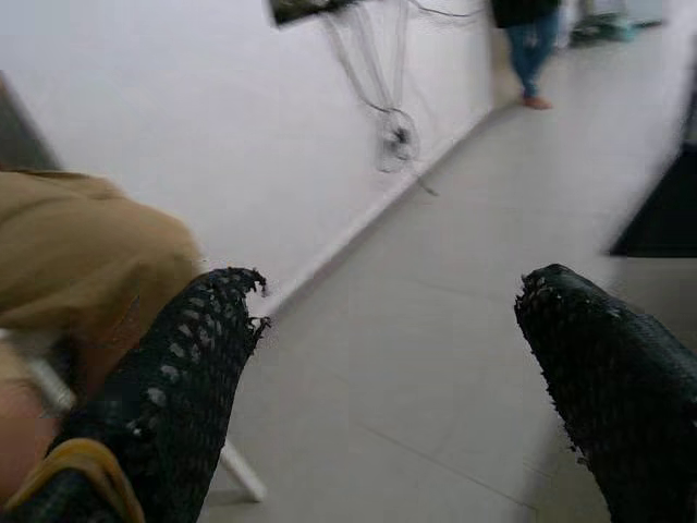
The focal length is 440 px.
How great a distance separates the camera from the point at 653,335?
2.73 inches

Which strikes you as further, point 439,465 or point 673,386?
point 439,465

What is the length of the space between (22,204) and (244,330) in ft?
1.98

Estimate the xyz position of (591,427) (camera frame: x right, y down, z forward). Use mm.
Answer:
(42, 29, 73)

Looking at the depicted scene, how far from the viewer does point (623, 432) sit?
2.61 inches

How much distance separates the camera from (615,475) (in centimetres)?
6.8

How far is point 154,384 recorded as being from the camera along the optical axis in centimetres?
6.1

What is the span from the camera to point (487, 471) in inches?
36.25

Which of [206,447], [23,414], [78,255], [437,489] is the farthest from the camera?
[437,489]

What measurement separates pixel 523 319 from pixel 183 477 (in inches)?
2.81

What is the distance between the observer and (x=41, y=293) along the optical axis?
1.751ft

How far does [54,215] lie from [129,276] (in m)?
0.12

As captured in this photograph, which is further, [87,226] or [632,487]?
[87,226]

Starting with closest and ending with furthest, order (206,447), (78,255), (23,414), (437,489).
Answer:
1. (206,447)
2. (23,414)
3. (78,255)
4. (437,489)

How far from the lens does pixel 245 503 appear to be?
3.266ft

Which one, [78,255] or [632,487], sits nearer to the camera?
[632,487]

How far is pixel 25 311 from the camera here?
537 millimetres

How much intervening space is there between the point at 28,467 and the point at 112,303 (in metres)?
0.19

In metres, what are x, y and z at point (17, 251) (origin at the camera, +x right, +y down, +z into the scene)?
(-0.386, -0.004, 0.533)

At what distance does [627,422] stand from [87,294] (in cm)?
57.8

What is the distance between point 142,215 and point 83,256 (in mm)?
84

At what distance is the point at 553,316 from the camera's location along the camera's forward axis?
8.4 cm

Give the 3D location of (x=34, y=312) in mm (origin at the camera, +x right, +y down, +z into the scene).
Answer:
(-368, 69, 534)
